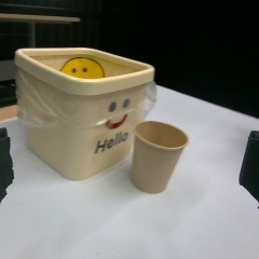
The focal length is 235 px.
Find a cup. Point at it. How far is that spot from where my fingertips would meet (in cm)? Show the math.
Where the fingertips would meet: pixel (123, 145), depth ≈ 11.4 cm
Cup: pixel (157, 155), depth ≈ 28.5 cm
Forward = object depth - fingertip depth = 28.5 - 11.4 = 17.1 cm
Right of the fingertips ≈ 5.5 cm
Down from the fingertips ≈ 2.4 cm
Straight-line distance = sqrt(forward^2 + right^2 + down^2) = sqrt(17.1^2 + 5.5^2 + 2.4^2) = 18.1 cm
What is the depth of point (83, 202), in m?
0.295
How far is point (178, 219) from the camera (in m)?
0.287
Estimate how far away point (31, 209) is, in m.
0.275
